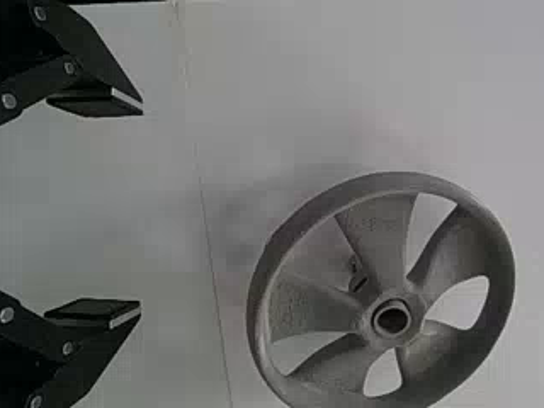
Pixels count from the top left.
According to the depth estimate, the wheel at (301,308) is 36 cm from the camera.
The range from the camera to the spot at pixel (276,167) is 42 cm.
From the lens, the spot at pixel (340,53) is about 38 cm away.
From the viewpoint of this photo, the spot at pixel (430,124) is 40 cm away.
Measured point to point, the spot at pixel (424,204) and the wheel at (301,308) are 20 cm apart.
